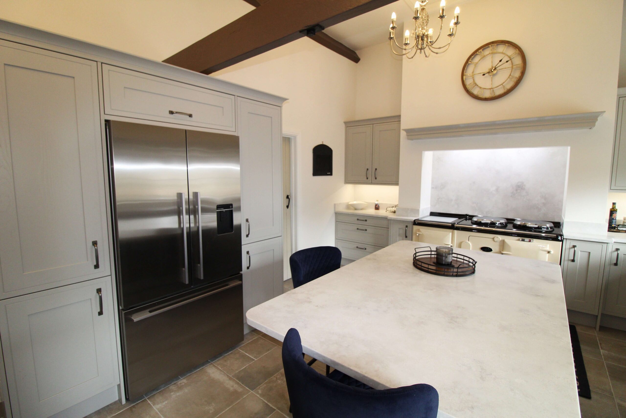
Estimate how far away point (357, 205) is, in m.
4.836
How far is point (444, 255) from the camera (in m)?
1.838
